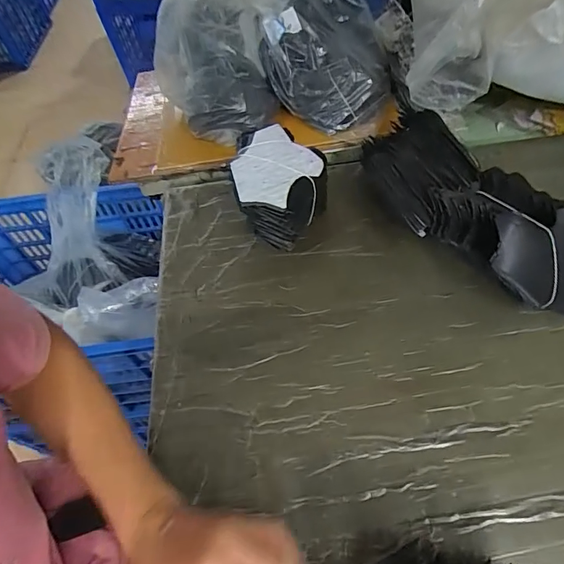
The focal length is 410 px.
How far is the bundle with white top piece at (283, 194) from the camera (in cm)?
50.5
